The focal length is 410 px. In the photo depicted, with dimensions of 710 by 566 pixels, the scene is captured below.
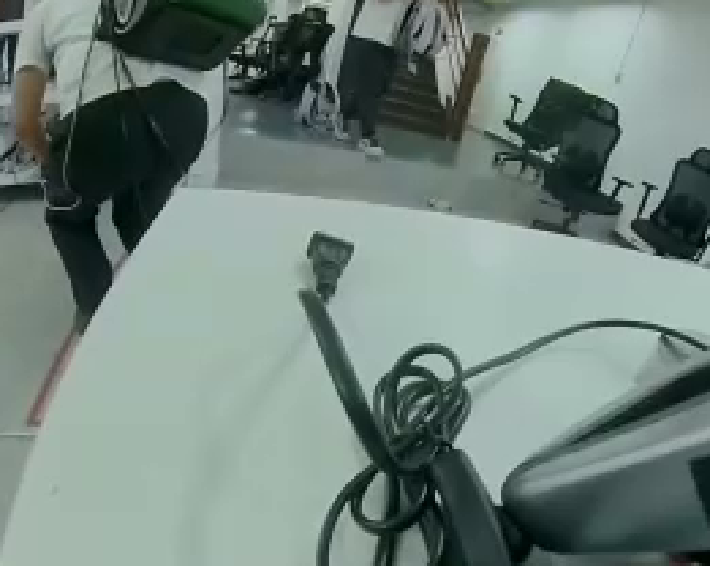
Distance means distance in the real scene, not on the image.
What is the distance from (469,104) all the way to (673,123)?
2.253m

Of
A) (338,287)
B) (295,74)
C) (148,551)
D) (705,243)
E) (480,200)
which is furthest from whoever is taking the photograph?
(295,74)

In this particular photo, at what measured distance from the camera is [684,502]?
0.203ft

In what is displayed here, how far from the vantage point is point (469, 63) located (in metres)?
4.338

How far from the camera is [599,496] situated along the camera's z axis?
0.076 m

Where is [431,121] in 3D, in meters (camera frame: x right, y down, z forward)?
(0.792, -1.891, 4.730)

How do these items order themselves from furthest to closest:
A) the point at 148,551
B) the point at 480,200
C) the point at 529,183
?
the point at 529,183, the point at 480,200, the point at 148,551

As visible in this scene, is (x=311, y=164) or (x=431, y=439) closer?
(x=431, y=439)

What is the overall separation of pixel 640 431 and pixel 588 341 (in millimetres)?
188

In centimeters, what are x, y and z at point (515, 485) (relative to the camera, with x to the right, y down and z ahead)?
(4.1, 5.5, 9.6)

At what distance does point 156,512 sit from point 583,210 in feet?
10.035

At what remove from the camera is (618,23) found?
3378 mm

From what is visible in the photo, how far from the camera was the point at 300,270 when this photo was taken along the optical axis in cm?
28.0

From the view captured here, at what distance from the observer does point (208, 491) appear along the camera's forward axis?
0.134 metres

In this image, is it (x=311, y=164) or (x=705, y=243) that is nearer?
(x=705, y=243)

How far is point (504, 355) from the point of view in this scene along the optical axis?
21.3cm

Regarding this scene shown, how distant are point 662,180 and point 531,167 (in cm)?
131.7

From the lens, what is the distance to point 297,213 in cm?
36.6

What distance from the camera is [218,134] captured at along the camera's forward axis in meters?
2.901

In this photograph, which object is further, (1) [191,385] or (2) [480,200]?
(2) [480,200]

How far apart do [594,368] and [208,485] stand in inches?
8.42

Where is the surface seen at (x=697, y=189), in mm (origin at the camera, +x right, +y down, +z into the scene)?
(2293, -802, 2240)

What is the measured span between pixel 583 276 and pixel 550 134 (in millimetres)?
3688
